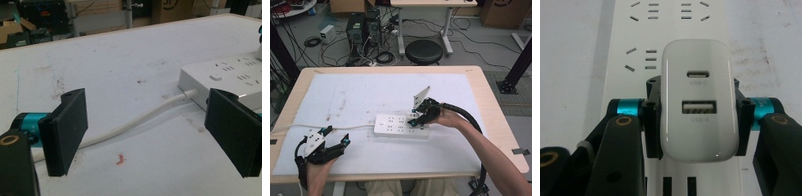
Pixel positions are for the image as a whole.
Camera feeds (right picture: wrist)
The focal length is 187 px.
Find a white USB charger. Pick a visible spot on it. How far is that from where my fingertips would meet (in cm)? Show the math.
Where the fingertips would meet: pixel (690, 113), depth ~ 11.2 cm
White USB charger: pixel (698, 98), depth ~ 8.6 cm
Forward = object depth - fingertip depth = 8.6 - 11.2 = -2.6 cm
Right of the fingertips ~ 0.2 cm
Down from the fingertips ~ -0.8 cm
Straight-line distance = sqrt(forward**2 + right**2 + down**2) = sqrt((-2.6)**2 + 0.2**2 + (-0.8)**2) = 2.7 cm
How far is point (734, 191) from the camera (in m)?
0.104
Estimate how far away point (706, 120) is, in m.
0.084
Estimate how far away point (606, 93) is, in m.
0.122
